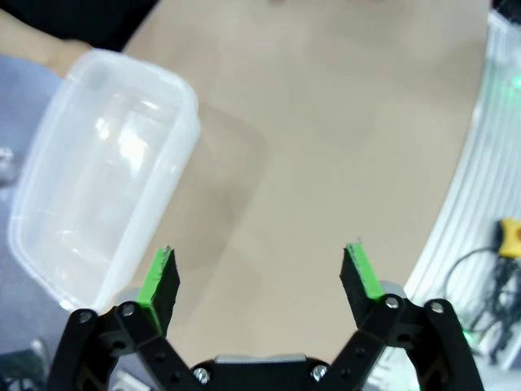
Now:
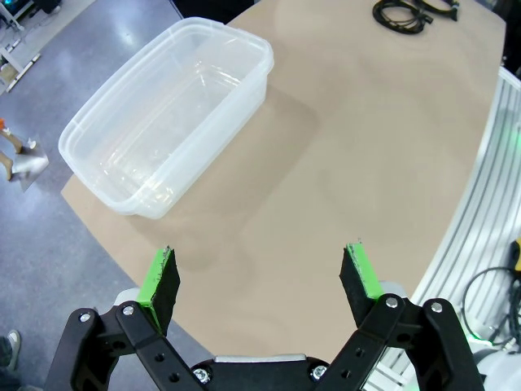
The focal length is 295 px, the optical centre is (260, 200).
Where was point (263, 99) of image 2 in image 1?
[199, 128]
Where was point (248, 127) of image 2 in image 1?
[189, 167]
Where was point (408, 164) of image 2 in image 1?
[377, 182]
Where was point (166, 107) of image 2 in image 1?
[98, 158]
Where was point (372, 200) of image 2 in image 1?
[337, 234]
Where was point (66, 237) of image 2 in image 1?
hidden
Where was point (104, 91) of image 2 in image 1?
[28, 175]
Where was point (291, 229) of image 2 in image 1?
[254, 279]
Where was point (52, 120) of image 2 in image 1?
[11, 124]
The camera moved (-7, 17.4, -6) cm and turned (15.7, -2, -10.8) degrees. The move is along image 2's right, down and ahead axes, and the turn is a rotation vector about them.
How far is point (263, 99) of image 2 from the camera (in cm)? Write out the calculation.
Same point in image 1: (199, 128)
Lens distortion: small
Corrected for the turn = (199, 128) rotated by (-15.7, 2, 10.8) degrees = (218, 201)
Disparity in y = 201 - 99 = 102 px
Pixels from centre = 201 - 200 = 1 px
Depth = (focal length * move down - pixels from centre * move ahead) / disparity = (295 * 17.4 - 1 * (-6)) / 102 = (5133 - (-6)) / 102 = 5139 / 102 = 50.4 cm
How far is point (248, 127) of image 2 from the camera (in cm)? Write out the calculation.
Same point in image 1: (189, 167)
Lens distortion: small
Corrected for the turn = (189, 167) rotated by (-15.7, 2, 10.8) degrees = (199, 236)
Disparity in y = 236 - 127 = 109 px
Pixels from centre = 236 - 200 = 36 px
Depth = (focal length * move down - pixels from centre * move ahead) / disparity = (295 * 17.4 - 36 * (-6)) / 109 = (5133 - (-216)) / 109 = 5349 / 109 = 49.1 cm
